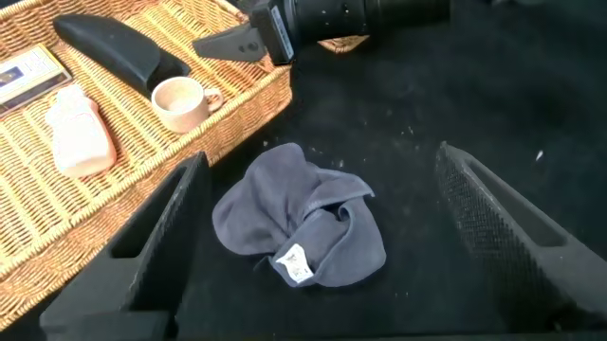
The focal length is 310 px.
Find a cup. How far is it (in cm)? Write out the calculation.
Location: (180, 96)
Endpoints: (160, 120), (201, 85)
Span in the image = √((201 − 160)² + (120 − 85)²) = 54 px
Actual span ≈ 5.9 cm
Depth = focal length × actual span ÷ span in the image = 310 × 5.9 ÷ 54 = 33.9 cm
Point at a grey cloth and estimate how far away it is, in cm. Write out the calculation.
Location: (294, 214)
Endpoints: (239, 181), (382, 265)
Span in the image = √((382 − 239)² + (265 − 181)²) = 166 px
Actual span ≈ 14.9 cm
Depth = focal length × actual span ÷ span in the image = 310 × 14.9 ÷ 166 = 27.8 cm
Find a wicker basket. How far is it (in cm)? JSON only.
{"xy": [36, 244], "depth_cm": 23.8}
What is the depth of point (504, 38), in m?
0.452
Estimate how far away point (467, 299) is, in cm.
28.5
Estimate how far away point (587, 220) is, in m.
0.321
